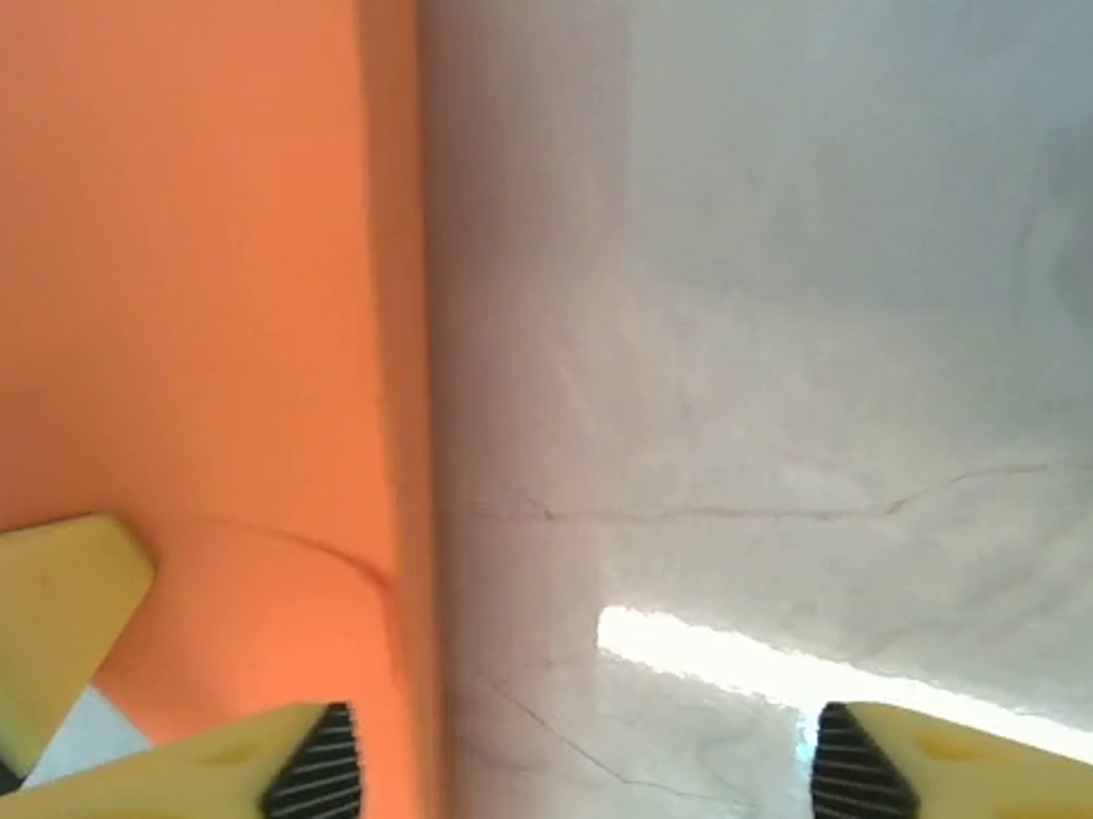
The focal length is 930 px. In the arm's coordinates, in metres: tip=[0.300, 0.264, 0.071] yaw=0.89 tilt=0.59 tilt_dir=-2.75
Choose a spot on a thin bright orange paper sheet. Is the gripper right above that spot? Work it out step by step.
Thin bright orange paper sheet: pixel (166, 333)
Going straight down, the gripper lands at: (783, 559)
Offset right in the picture: about -0.102 m
Offset up in the picture: about 0.034 m
Picture right, in the arm's axes = (cos(yaw), sin(yaw)) = (cos(0.89), sin(0.89)) = (0.629, 0.777)
Picture up, in the arm's axes = (-sin(yaw), cos(yaw)) = (-0.777, 0.629)
Move = offset right * picture right + offset up * picture up = -0.102 * (0.629, 0.777) + 0.034 * (-0.777, 0.629) = (-0.091, -0.058) m
New position = tip + move = (0.300, 0.264) + (-0.091, -0.058) = (0.209, 0.206) m
Length of the move = sqrt((-0.091)^2 + (-0.058)^2) = 0.108 m
Lined up (within 0.02 m)? 0.108 >= 0.02, so no
